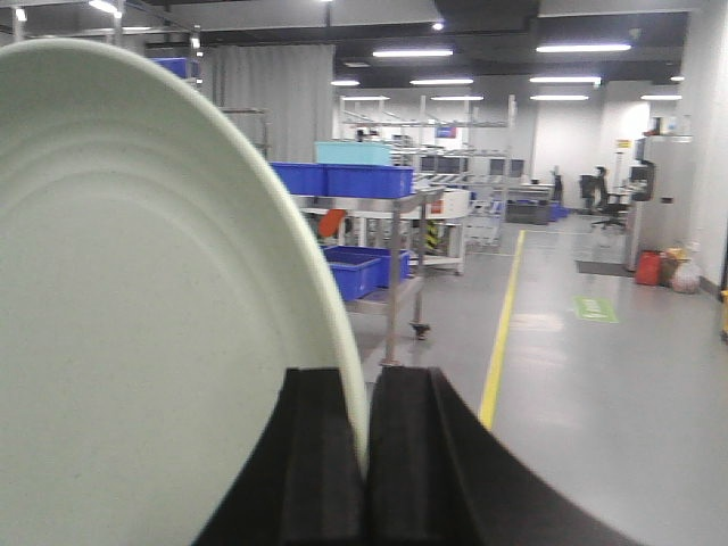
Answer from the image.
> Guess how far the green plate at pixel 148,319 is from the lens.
Looks like 6.2 inches.
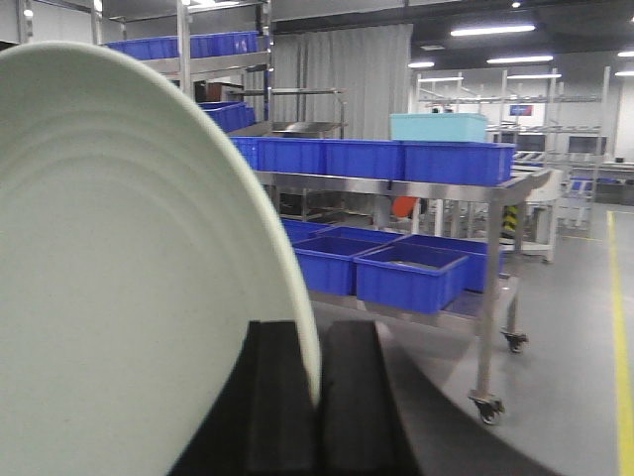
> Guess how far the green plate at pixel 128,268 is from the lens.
Looks like 6.3 inches.
